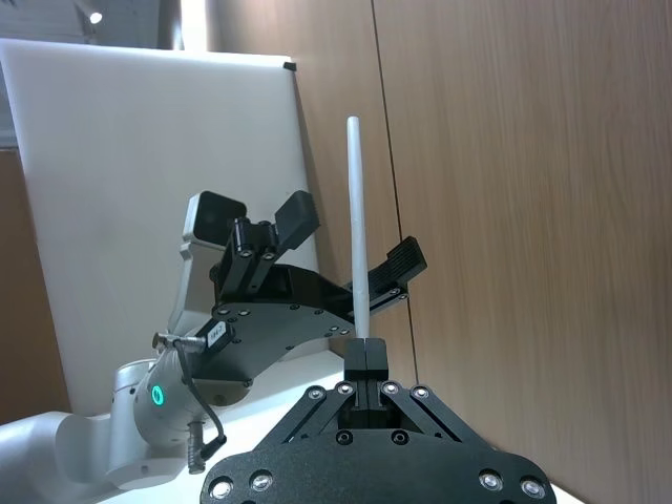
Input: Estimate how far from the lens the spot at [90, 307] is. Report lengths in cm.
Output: Roughly 76.0 centimeters from the viewpoint.
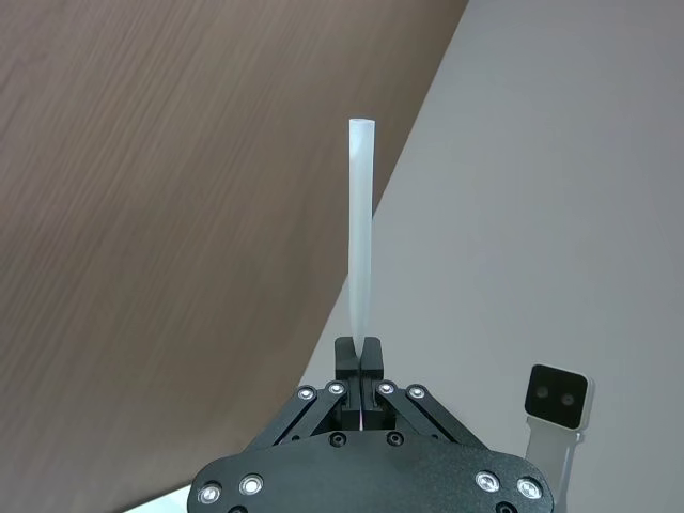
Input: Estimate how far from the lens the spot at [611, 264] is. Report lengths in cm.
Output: Roughly 68.9 centimeters from the viewpoint.
